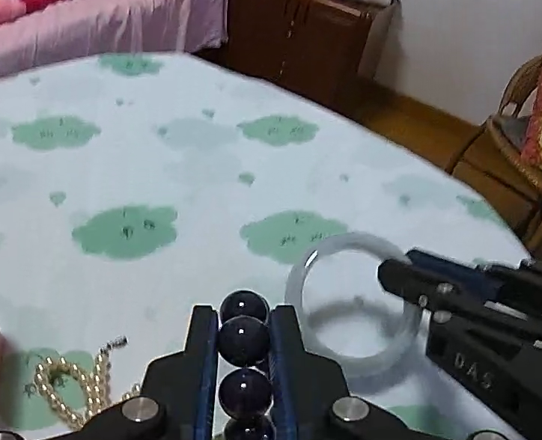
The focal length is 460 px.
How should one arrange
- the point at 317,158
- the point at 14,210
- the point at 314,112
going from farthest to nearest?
the point at 314,112 → the point at 317,158 → the point at 14,210

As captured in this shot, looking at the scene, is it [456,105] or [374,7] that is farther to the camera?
[456,105]

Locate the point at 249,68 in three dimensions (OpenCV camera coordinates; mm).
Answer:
(-74, -557, 1636)

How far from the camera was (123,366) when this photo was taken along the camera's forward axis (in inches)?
8.19

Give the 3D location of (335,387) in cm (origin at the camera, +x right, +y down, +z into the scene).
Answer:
(1.4, 3.5, 9.0)

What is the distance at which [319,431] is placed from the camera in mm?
78

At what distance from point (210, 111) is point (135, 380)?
249 millimetres

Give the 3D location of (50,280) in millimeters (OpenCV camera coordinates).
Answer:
(-121, 35, 233)

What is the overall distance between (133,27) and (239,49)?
553 mm

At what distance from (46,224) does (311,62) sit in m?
1.407

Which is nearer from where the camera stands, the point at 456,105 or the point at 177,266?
the point at 177,266

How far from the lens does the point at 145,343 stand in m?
0.221

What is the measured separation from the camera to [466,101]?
1750 mm

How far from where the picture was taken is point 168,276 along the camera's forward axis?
256 mm

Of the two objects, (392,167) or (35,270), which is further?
(392,167)

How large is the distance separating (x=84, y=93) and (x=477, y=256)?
0.344m

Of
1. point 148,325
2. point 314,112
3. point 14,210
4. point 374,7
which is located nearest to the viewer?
point 148,325

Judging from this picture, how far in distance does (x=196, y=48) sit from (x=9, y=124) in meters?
1.245

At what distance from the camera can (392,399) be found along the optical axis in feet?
0.727

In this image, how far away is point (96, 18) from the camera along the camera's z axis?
1.005 m

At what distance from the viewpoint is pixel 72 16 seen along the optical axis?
956 mm

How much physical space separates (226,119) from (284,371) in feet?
1.033

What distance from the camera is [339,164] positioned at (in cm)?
36.5
